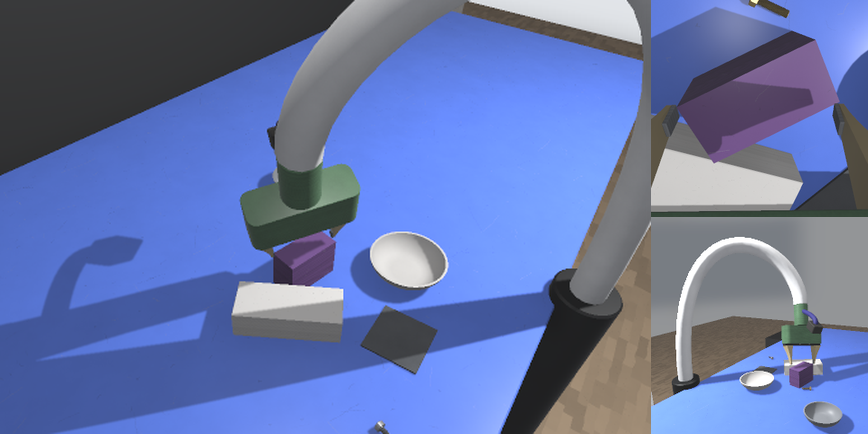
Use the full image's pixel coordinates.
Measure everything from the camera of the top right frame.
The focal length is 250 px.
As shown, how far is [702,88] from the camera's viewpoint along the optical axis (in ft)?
0.457

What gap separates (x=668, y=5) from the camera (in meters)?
0.162

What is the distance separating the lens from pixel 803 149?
8.33 inches

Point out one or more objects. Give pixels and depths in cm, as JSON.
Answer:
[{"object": "block", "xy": [757, 94], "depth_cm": 13.1}, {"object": "bolt", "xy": [767, 4], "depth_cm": 16.0}]

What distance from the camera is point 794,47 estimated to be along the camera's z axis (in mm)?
129

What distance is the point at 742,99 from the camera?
0.131m

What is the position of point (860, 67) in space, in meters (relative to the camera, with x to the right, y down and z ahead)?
(0.079, -0.032, 0.190)

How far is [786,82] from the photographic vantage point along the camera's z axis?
0.426ft

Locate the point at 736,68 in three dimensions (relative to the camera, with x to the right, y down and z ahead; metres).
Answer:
(-0.013, -0.023, 0.145)

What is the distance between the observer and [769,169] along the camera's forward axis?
177 millimetres

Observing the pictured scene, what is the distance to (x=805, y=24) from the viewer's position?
0.569 ft
